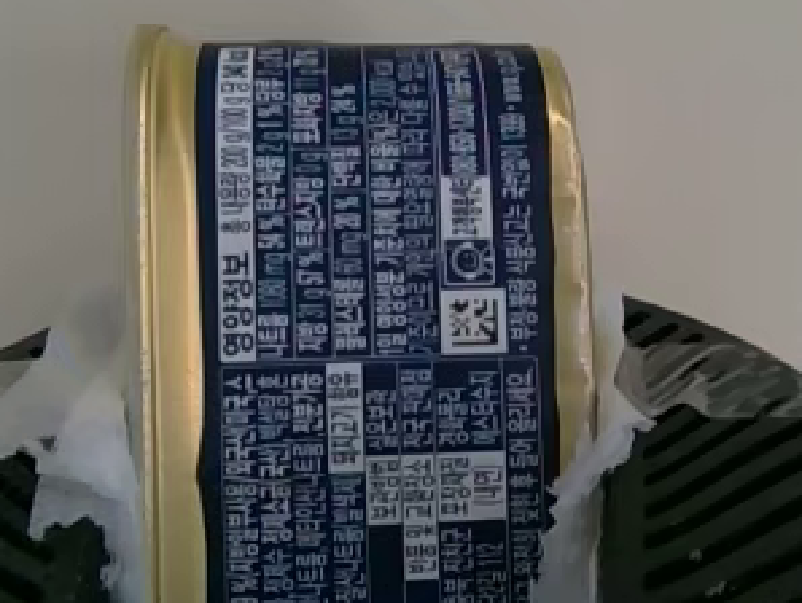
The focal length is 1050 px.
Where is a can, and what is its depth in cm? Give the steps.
Position in the image: (364, 394)
Opposite edges: (138, 453), (574, 447)
Apparent span = sqrt((574 - 138)^2 + (453 - 447)^2) = 436 px
Actual span: about 4.2 cm
Depth = focal length * actual span / apparent span = 1050 * 4.2 / 436 = 10.1 cm
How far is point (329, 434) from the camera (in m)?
0.101
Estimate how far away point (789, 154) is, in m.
0.214
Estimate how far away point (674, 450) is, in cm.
10.0
